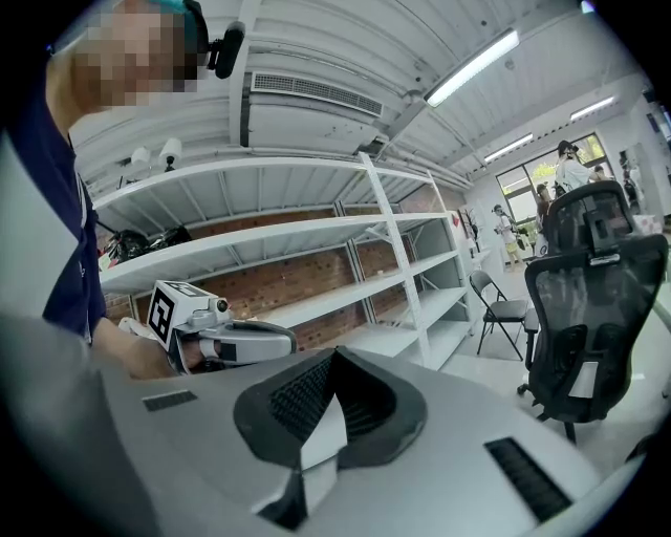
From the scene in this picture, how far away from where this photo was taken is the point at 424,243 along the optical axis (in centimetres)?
186.3

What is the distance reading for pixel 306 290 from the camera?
1.369 m

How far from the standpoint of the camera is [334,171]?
1.031m

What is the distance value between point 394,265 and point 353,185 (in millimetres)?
1083

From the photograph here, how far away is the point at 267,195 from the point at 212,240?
65.3cm

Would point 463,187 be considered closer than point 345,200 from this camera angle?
No

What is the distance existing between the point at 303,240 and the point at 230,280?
0.660 metres

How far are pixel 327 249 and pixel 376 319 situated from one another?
854mm

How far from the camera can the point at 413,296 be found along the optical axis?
3.352 ft

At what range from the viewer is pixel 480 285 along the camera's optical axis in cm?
115.1

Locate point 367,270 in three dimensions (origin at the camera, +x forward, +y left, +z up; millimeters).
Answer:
(1701, -333, -18)

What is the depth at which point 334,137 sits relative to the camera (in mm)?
1397

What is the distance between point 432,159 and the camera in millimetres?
2649

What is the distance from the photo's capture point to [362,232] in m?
1.348

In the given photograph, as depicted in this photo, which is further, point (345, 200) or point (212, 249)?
point (345, 200)

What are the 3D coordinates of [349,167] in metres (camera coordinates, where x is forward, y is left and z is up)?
(0.972, -0.087, 0.689)
